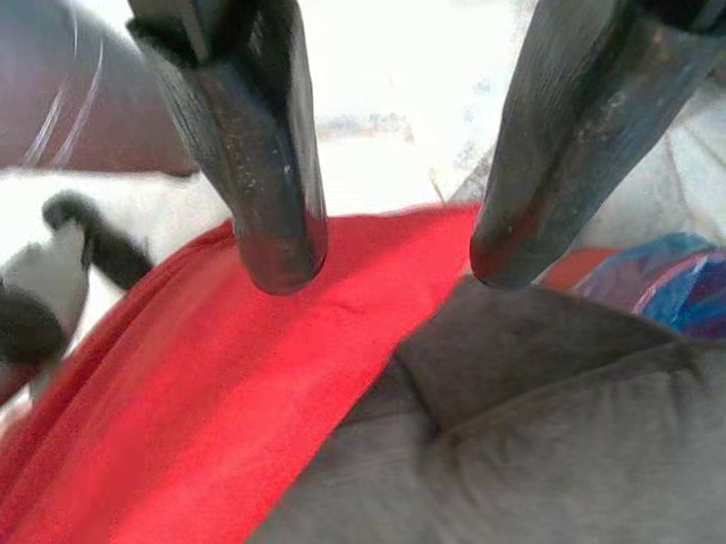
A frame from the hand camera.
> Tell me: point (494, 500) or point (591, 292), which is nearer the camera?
point (494, 500)
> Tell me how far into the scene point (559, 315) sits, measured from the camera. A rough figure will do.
48 centimeters
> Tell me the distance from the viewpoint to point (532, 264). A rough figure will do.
8 centimeters
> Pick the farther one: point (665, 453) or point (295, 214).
point (665, 453)
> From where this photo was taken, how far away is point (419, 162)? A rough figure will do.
74 centimeters
